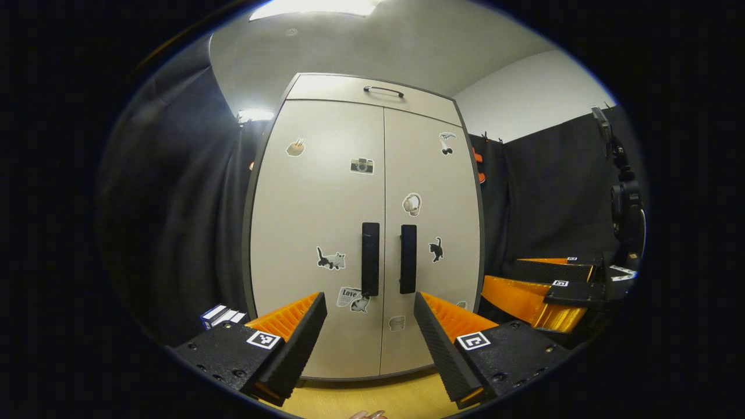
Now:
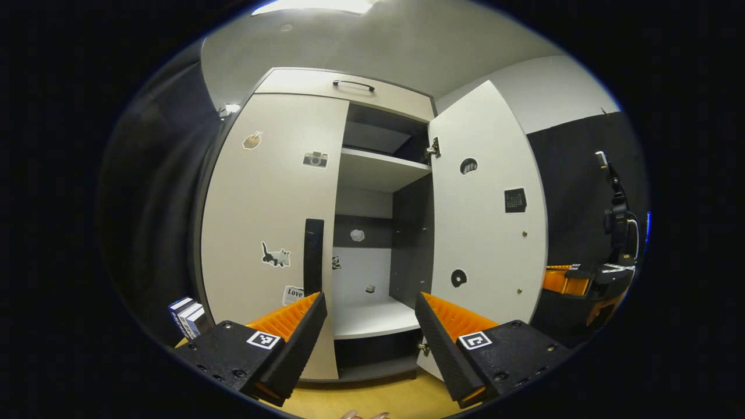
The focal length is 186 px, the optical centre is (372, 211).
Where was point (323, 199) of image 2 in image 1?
[374, 203]
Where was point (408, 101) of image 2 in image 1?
[435, 106]
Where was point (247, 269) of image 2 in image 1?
[300, 273]
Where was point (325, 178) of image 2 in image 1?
[374, 183]
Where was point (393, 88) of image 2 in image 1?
[418, 93]
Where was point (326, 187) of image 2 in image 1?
[375, 192]
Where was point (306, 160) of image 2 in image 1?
[353, 167]
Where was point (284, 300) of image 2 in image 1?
[338, 301]
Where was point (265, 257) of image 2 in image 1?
[321, 261]
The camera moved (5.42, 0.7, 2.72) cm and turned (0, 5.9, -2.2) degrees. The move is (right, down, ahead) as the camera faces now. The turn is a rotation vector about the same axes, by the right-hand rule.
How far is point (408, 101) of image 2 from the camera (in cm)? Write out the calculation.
In image 1: (435, 106)
Lens distortion: too large to triangulate
Estimated depth ≈ 44.4 cm
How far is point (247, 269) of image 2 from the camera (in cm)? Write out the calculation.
In image 1: (300, 273)
Lens distortion: too large to triangulate
Estimated depth ≈ 25.2 cm
